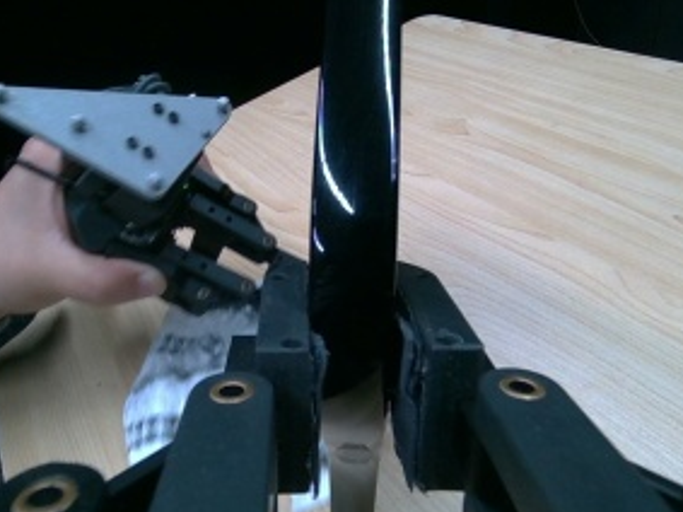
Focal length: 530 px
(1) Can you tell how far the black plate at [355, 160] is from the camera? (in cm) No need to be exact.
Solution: 8 centimetres
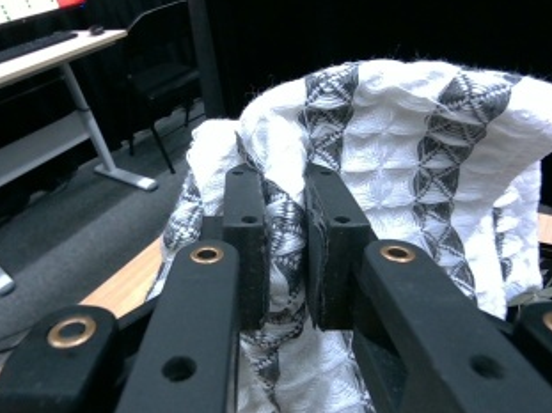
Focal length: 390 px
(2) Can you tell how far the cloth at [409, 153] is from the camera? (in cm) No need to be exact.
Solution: 11 centimetres
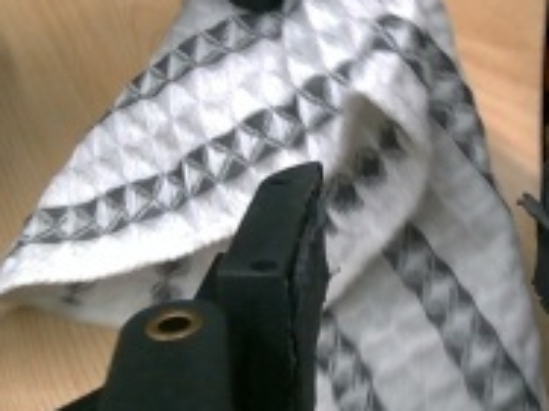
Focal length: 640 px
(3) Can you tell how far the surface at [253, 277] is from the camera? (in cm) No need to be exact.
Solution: 7 centimetres
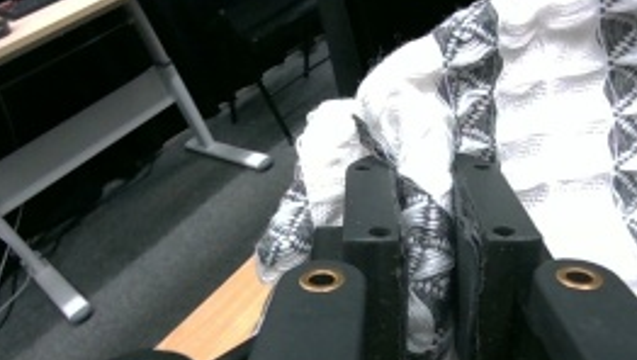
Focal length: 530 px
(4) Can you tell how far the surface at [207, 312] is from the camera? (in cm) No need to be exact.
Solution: 49 centimetres
